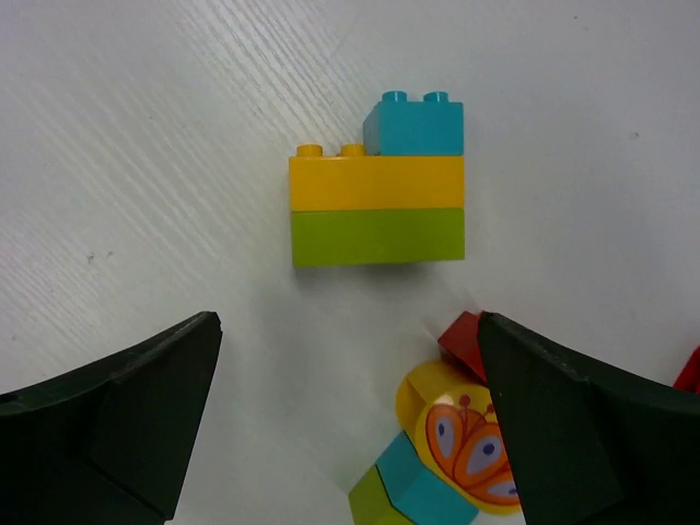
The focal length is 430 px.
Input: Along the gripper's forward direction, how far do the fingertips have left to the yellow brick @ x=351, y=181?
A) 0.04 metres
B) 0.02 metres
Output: A) 0.04 metres
